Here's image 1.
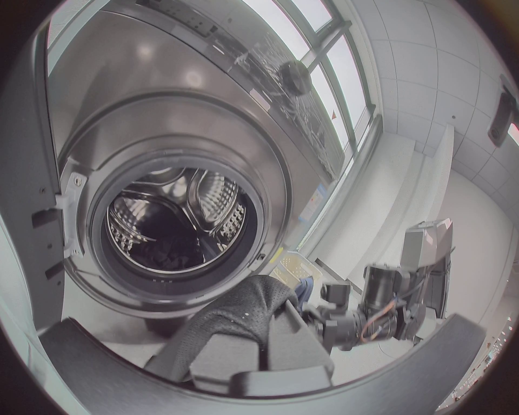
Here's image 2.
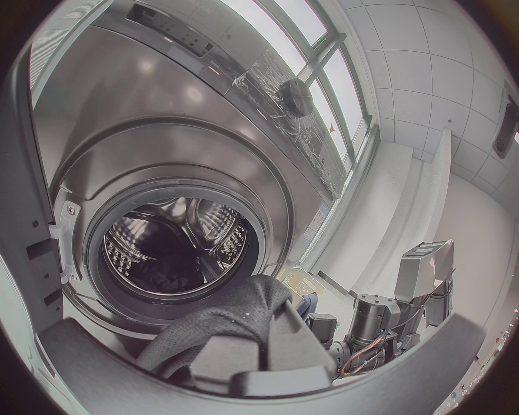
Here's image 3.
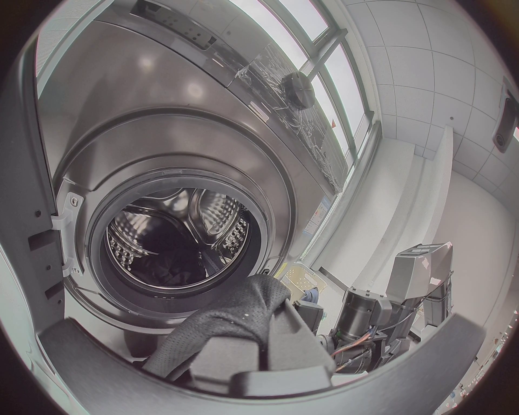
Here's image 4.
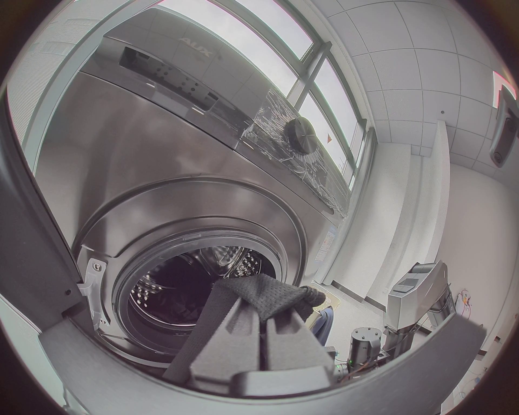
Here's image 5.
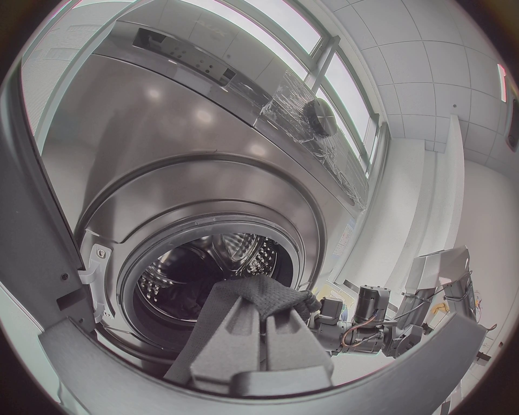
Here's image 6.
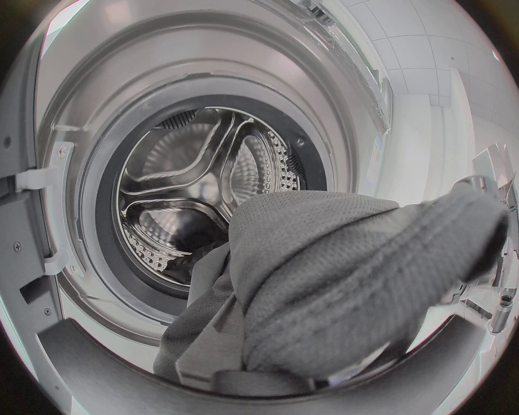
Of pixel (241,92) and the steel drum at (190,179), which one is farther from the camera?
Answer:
The steel drum at (190,179).
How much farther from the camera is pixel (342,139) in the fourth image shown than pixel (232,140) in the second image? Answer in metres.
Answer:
1.476 m.
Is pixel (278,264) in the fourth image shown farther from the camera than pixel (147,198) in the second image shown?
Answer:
Yes.
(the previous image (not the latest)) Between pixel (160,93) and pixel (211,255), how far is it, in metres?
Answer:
0.488 m.
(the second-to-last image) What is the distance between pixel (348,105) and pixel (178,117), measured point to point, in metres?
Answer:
2.102 m.
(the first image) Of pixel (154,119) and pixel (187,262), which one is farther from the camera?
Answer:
Pixel (187,262).
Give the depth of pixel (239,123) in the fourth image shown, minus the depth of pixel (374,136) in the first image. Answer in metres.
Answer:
-1.652 m.
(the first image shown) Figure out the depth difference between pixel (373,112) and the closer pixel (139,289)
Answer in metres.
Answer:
1.476 m.
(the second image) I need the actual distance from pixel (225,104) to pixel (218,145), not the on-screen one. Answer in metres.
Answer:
0.048 m.
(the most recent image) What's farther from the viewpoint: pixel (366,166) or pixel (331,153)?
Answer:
Pixel (366,166).
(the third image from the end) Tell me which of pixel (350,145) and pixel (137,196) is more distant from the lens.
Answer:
Pixel (350,145).
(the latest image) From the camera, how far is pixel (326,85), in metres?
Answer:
0.133 m.
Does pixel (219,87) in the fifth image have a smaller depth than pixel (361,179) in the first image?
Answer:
Yes.
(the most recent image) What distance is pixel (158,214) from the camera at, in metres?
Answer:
0.347 m.
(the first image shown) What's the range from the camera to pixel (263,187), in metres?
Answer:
0.254 m.
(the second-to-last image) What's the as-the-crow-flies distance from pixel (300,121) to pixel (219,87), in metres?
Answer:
0.105 m.
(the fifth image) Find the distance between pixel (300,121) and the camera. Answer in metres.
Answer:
0.157 m.
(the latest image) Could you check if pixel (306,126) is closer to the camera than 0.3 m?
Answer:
Yes.
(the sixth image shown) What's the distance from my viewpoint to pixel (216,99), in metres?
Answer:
0.102 m.
